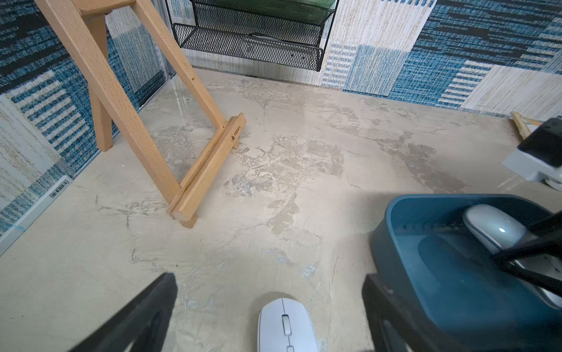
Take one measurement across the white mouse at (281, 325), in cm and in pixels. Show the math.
Real size ≈ 5.2 cm
Edge pixels: (258, 325), (312, 325)
Size in pixels = 312 - 258 = 54 px
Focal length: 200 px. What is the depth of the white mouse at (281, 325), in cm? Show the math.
Depth = focal length × real size / size in pixels = 200 × 5.2 / 54 = 19.3 cm
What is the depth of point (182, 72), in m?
0.254
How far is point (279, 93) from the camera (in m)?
0.500
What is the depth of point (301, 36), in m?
0.482
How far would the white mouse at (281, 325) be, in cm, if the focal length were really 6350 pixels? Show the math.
Depth = focal length × real size / size in pixels = 6350 × 5.2 / 54 = 611.5 cm
